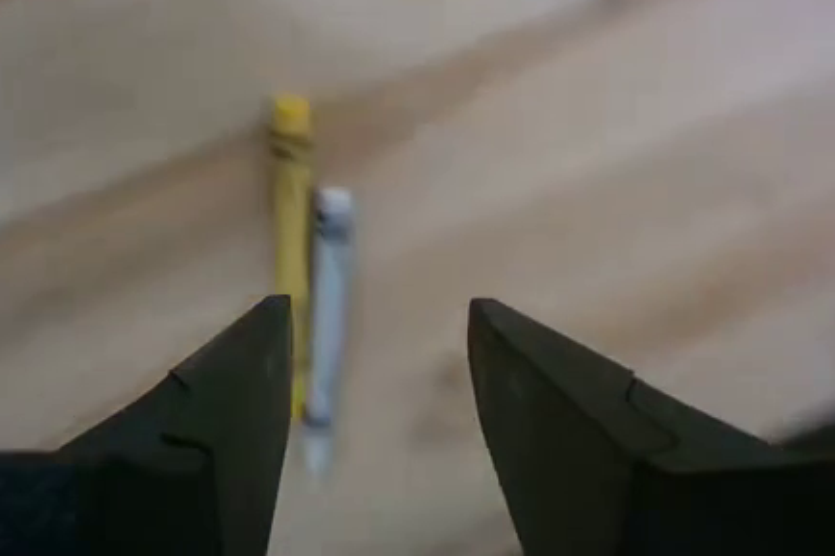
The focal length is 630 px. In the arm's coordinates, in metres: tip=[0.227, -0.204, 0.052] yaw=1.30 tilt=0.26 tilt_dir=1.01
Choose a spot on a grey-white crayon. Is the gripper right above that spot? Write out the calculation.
Grey-white crayon: at (331, 227)
Going straight down, the gripper lands at: (313, 202)
Gap right in the image ≈ 0.004 m
Gap up in the image ≈ -0.007 m
Image right, in the arm's axes = (cos(yaw), sin(yaw)) = (cos(1.30), sin(1.30)) = (0.267, 0.964)
Image up, in the arm's axes = (-sin(yaw), cos(yaw)) = (-0.964, 0.267)
Move = gap right * image right + gap up * image up = 0.004 * (0.267, 0.964) + (-0.007) * (-0.964, 0.267) = (0.008, 0.002) m
Goal = tip + move = (0.227, -0.204) + (0.008, 0.002) = (0.235, -0.202) m
Distance to move = sqrt(0.008^2 + 0.002^2) = 0.008 m
Lined up (within 0.02 m)? 0.008 < 0.02, so yes
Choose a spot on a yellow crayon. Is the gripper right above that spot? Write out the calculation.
Yellow crayon: at (293, 120)
Going straight down, the gripper lands at: (313, 202)
Gap right in the image ≈ -0.005 m
Gap up in the image ≈ 0.022 m
Image right, in the arm's axes = (cos(yaw), sin(yaw)) = (cos(1.30), sin(1.30)) = (0.267, 0.964)
Image up, in the arm's axes = (-sin(yaw), cos(yaw)) = (-0.964, 0.267)
Move = gap right * image right + gap up * image up = -0.005 * (0.267, 0.964) + 0.022 * (-0.964, 0.267) = (-0.023, 0.001) m
Goal = tip + move = (0.227, -0.204) + (-0.023, 0.001) = (0.204, -0.203) m
Distance to move = sqrt((-0.023)^2 + 0.001^2) = 0.023 m
Lined up (within 0.02 m)? 0.023 >= 0.02, so no
